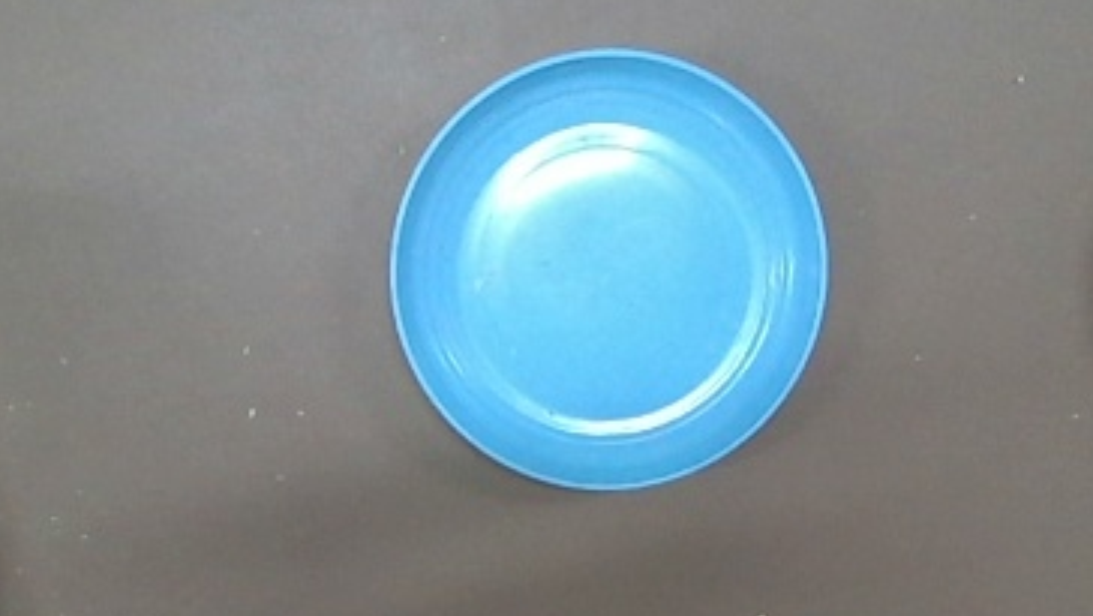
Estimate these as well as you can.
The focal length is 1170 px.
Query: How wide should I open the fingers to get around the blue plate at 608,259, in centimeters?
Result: About 19.8 cm
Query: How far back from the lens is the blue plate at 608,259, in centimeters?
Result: About 54.0 cm
